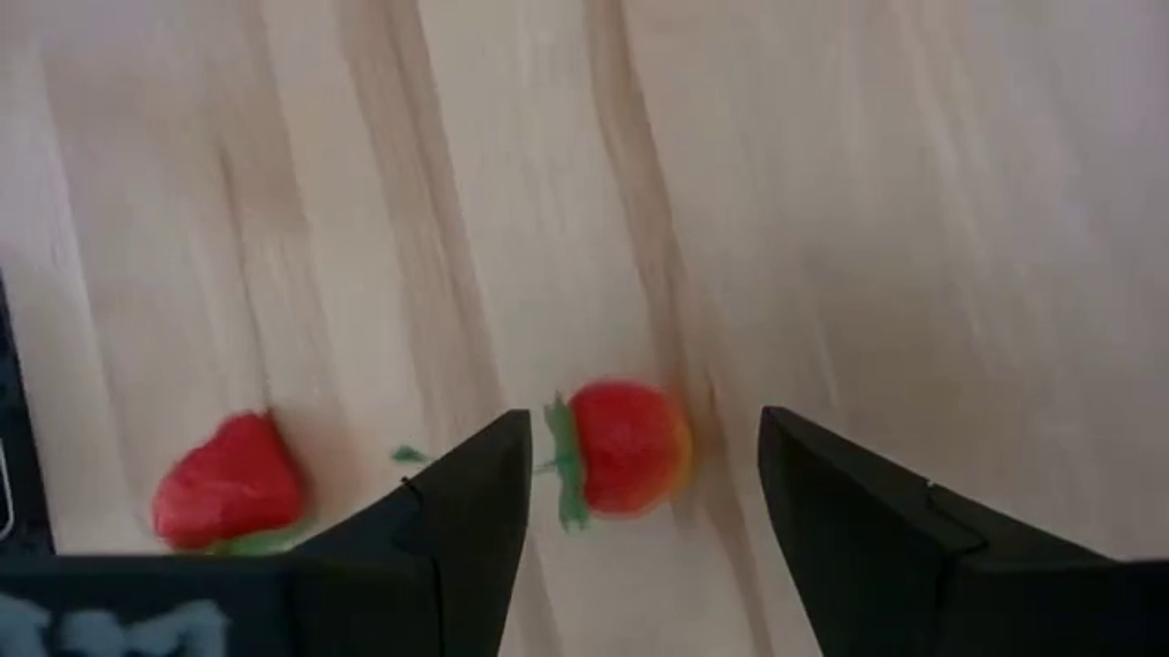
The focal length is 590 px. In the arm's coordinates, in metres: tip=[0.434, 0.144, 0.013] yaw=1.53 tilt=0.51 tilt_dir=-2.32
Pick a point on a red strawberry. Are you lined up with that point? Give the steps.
Red strawberry: pixel (623, 448)
Where the gripper would land: (644, 431)
Offset right in the picture ≈ -0.004 m
Offset up in the picture ≈ -0.002 m
Picture right, in the arm's axes = (cos(yaw), sin(yaw)) = (cos(1.53), sin(1.53)) = (0.041, 0.999)
Picture up, in the arm's axes = (-sin(yaw), cos(yaw)) = (-0.999, 0.041)
Move = offset right · picture right + offset up · picture up = -0.004 · (0.041, 0.999) + (-0.002) · (-0.999, 0.041) = (0.002, -0.004) m
New position = tip + move = (0.434, 0.144) + (0.002, -0.004) = (0.436, 0.140) m
Length of the move = √(0.002² + (-0.004)²) = 0.004 m
Lined up (within 0.02 m)? 0.004 < 0.02, so yes
